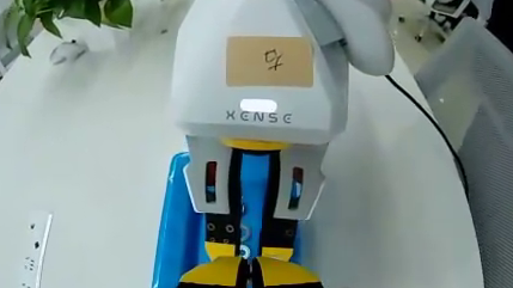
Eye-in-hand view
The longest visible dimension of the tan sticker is 25 mm.
